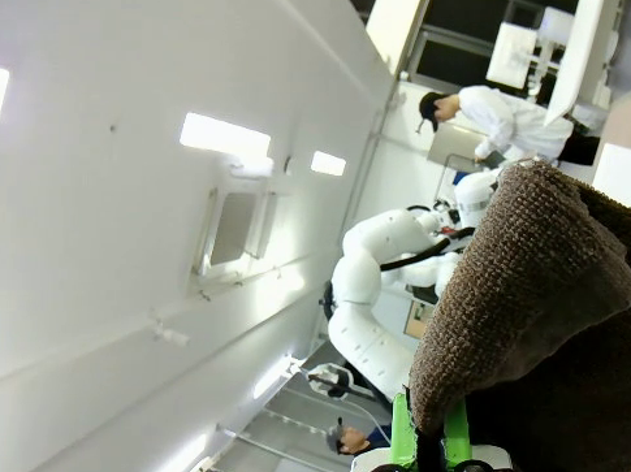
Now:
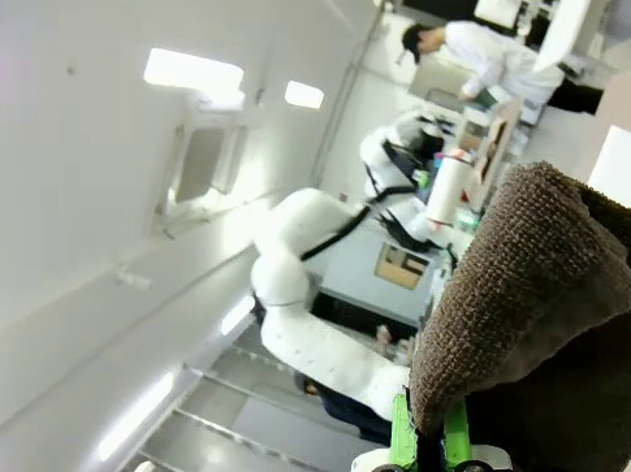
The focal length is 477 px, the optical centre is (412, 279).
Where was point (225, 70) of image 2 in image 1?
[254, 138]
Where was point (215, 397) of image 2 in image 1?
[249, 457]
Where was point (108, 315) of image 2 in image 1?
[146, 369]
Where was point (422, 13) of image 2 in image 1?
[436, 81]
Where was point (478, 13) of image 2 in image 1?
[489, 76]
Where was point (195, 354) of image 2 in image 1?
[229, 417]
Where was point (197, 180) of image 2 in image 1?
[230, 243]
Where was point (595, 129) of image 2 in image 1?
[599, 158]
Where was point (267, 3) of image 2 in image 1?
[291, 73]
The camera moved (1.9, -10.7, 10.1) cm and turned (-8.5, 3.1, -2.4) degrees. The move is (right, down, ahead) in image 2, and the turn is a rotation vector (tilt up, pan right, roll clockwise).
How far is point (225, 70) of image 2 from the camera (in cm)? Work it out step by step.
Match in image 1: (254, 138)
Lens distortion: too large to triangulate
Estimated depth ≈ 269.9 cm
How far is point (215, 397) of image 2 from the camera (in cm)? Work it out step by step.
Match in image 1: (249, 457)
Lens distortion: too large to triangulate
Estimated depth ≈ 382.2 cm
